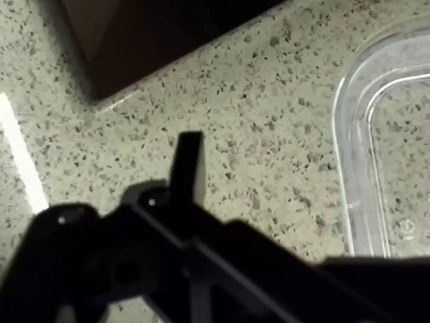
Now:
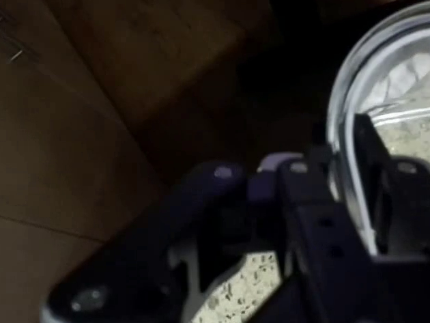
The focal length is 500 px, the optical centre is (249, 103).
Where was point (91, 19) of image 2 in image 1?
out of view
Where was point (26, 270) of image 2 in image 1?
[89, 4]
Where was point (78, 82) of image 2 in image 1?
out of view
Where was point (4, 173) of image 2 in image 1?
out of view
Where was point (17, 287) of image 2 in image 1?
[85, 14]
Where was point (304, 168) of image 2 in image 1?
on the gripper
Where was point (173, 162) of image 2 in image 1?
out of view
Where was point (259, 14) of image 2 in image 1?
out of view
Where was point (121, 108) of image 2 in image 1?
out of view
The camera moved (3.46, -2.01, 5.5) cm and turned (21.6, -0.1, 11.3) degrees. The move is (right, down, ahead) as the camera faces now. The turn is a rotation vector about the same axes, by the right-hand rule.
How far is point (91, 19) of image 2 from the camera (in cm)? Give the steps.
Same point in image 1: out of view, so can't triangulate
Depth: about 141.8 cm
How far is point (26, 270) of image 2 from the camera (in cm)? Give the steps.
Same point in image 1: (89, 4)
Lens distortion: small
With the camera's turn undone = (89, 4) rotated by (-21.6, 0.1, -11.3) degrees = (91, 227)
Parallax in x = 91 - 26 = 65 px
Pixels from centre = 91 - 249 = -158 px
Depth = (focal length * move right - pixels from centre * move ahead) / parallax = (500 * 3.46 - (-158) * 5.5) / 65 = (1730 - (-869)) / 65 = 2599 / 65 = 40.0 cm
